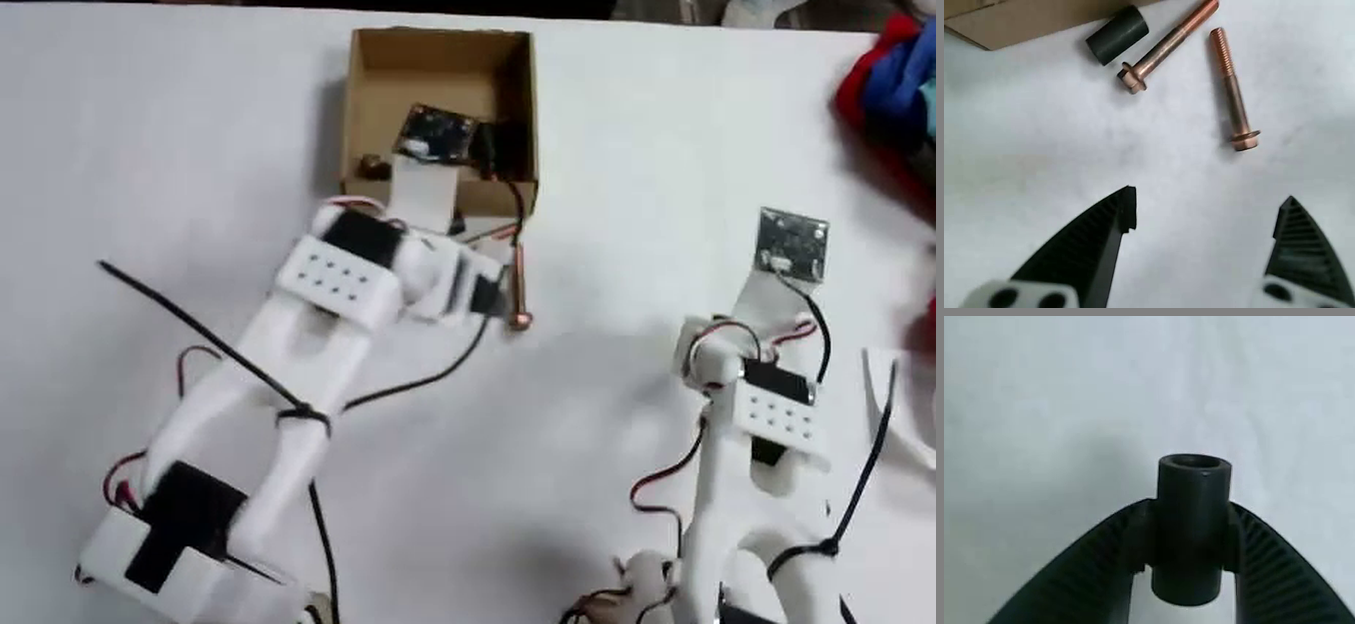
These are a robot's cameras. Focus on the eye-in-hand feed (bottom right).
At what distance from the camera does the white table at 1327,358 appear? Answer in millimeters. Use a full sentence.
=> The white table at 1327,358 lies at roughly 173 millimeters from the camera.
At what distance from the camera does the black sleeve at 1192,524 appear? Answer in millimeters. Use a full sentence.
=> The black sleeve at 1192,524 lies at roughly 124 millimeters from the camera.
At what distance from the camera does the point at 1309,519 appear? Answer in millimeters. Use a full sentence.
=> The point at 1309,519 lies at roughly 167 millimeters from the camera.
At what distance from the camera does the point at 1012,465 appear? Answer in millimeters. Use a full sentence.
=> The point at 1012,465 lies at roughly 183 millimeters from the camera.
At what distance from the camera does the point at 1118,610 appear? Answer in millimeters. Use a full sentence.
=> The point at 1118,610 lies at roughly 100 millimeters from the camera.
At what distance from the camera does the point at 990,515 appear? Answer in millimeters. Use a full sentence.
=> The point at 990,515 lies at roughly 182 millimeters from the camera.
